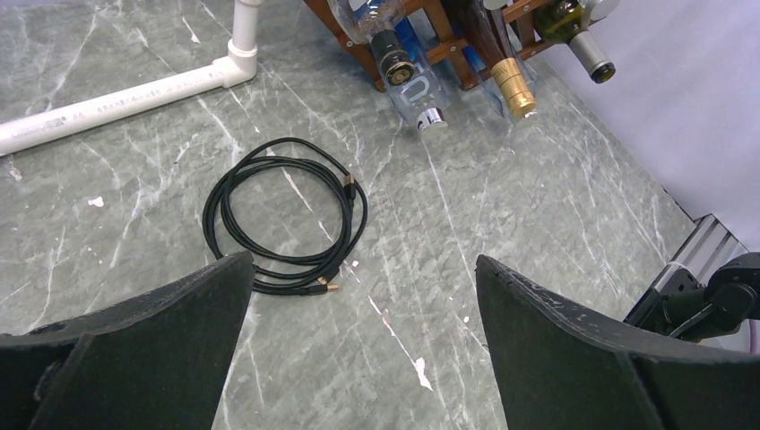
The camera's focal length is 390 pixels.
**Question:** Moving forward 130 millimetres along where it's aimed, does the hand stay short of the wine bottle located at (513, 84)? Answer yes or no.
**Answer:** Yes.

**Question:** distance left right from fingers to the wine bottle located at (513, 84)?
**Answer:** Right 155 millimetres.

